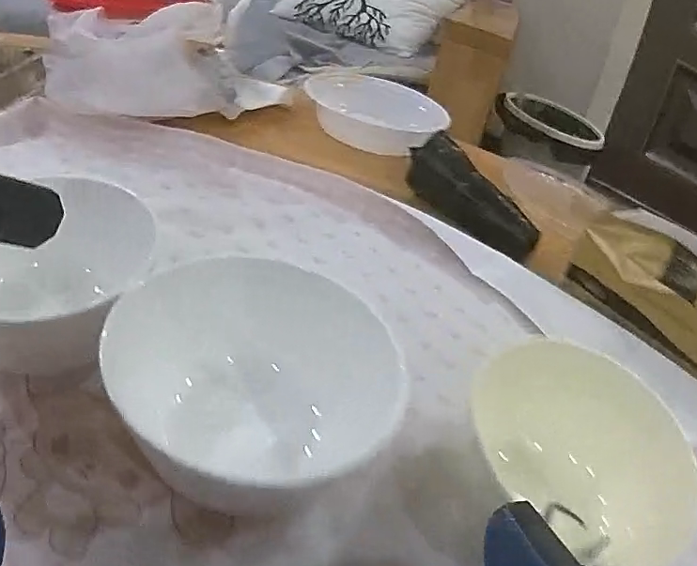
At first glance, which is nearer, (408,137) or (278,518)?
(278,518)

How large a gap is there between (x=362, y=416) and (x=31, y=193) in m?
0.148

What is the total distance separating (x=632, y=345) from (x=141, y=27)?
42.6cm

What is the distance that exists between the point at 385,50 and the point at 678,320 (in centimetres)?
109.5

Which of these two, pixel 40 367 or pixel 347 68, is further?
pixel 347 68

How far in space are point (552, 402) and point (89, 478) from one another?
0.703ft

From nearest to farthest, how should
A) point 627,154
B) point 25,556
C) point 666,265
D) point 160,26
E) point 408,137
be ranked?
1. point 25,556
2. point 666,265
3. point 160,26
4. point 408,137
5. point 627,154

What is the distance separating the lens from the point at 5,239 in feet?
0.468

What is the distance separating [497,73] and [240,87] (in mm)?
610

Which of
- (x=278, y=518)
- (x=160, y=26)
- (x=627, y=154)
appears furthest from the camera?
(x=627, y=154)

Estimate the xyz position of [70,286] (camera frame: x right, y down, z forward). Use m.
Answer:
(-0.153, 0.000, 0.297)

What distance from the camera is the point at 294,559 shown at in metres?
0.212

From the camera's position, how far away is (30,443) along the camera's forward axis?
0.219 meters

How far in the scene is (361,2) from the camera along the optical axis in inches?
50.88

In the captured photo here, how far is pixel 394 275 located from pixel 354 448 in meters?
0.188

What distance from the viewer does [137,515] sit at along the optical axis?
0.209 m

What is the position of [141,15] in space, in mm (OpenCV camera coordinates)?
(-165, -233, 435)

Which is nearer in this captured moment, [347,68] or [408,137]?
[408,137]

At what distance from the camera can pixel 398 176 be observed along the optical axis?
0.503m

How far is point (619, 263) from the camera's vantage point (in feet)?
1.220

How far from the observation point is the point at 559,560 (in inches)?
3.48

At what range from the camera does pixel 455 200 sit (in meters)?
0.451

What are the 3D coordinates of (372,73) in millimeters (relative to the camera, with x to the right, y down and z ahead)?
(57, -399, 1062)
